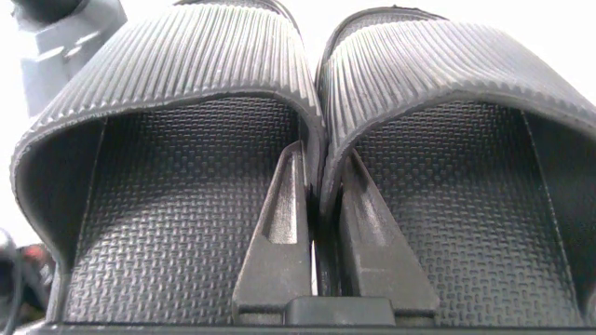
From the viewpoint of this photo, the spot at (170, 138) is 5 in away.
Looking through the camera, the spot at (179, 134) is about 5 in away.
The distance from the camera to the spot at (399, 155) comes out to 5 in.
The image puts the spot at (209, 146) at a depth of 5 in.
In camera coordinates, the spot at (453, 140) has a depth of 5 in.
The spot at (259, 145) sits 5 in from the camera.
